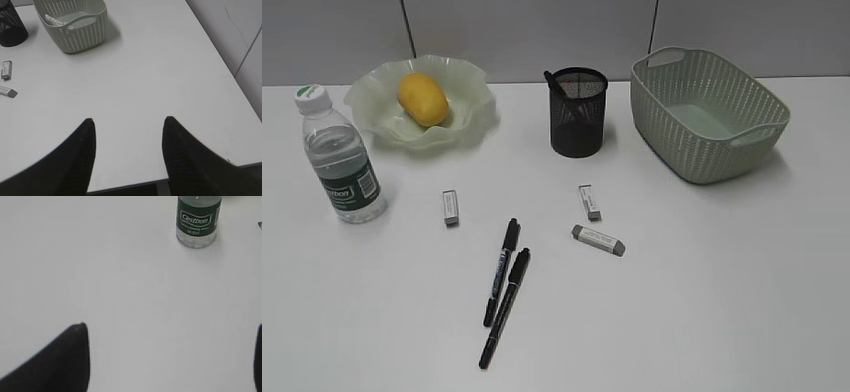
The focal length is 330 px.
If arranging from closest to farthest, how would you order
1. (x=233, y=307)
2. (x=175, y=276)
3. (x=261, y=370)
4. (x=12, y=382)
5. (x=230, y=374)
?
1. (x=12, y=382)
2. (x=261, y=370)
3. (x=230, y=374)
4. (x=233, y=307)
5. (x=175, y=276)

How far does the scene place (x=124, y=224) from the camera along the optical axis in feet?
1.655

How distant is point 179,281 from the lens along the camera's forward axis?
435 millimetres

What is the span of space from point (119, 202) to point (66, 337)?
45.6cm

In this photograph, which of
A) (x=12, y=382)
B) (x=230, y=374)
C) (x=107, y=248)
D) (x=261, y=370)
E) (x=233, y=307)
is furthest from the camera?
(x=107, y=248)

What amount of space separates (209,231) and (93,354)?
8.61 inches

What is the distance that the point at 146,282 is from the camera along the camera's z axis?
1.434ft

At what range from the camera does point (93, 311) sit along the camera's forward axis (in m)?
0.418

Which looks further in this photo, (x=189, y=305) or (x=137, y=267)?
(x=137, y=267)

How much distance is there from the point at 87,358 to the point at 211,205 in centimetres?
33.5

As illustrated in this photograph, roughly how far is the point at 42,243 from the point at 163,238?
17.4cm

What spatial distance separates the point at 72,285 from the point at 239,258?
0.749 ft

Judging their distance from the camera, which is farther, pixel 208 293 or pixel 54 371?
pixel 208 293

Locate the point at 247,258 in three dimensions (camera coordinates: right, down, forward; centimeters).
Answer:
(16.2, -5.0, 45.2)

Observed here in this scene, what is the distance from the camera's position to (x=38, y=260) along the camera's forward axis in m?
0.471

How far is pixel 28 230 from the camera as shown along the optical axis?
1.664 ft

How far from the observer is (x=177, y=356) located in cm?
37.6

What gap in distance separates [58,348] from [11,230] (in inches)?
17.64

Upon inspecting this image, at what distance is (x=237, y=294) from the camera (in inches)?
16.44

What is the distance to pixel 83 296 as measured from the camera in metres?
0.432

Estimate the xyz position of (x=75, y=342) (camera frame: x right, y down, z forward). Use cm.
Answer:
(-1.7, 1.4, 10.7)

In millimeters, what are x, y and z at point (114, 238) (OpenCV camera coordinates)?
(-25, -80, 488)

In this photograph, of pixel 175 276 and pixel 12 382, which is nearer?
pixel 12 382
